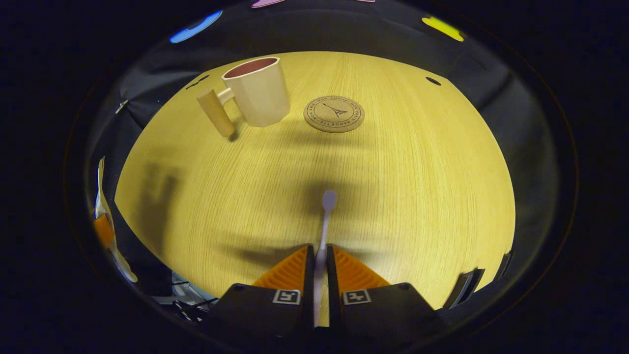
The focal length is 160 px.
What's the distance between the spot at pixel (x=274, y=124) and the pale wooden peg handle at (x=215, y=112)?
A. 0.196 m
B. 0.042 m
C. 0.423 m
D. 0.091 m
D
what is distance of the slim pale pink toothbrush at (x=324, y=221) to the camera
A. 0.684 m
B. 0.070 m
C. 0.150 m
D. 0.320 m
C
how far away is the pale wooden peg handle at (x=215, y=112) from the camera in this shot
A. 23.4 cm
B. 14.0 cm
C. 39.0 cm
B
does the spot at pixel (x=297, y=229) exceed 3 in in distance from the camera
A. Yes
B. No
A
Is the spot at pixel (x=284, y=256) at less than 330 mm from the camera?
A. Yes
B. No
A
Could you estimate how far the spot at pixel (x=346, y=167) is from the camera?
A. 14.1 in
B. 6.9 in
B
